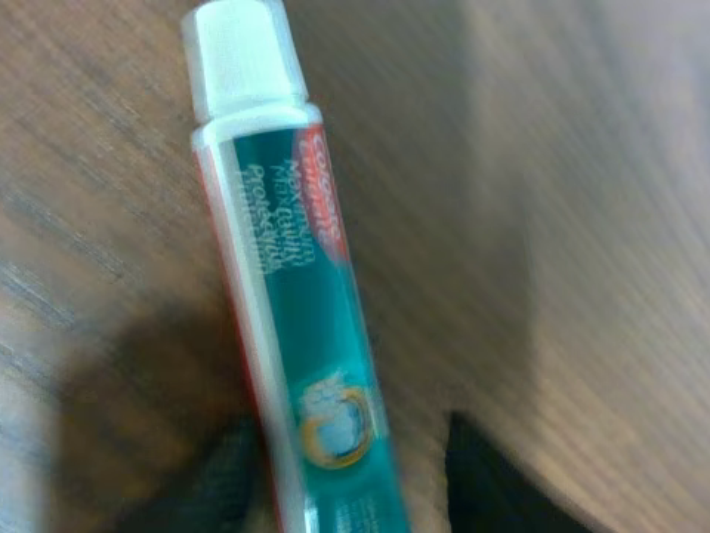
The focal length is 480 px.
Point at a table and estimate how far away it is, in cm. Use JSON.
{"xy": [630, 222], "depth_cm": 15.1}
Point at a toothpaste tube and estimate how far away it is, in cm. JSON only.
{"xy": [290, 296], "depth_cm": 8.3}
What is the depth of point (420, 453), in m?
0.12
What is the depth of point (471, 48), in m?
0.12
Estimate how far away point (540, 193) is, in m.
0.13
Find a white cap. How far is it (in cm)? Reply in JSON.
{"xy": [243, 55], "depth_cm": 8.7}
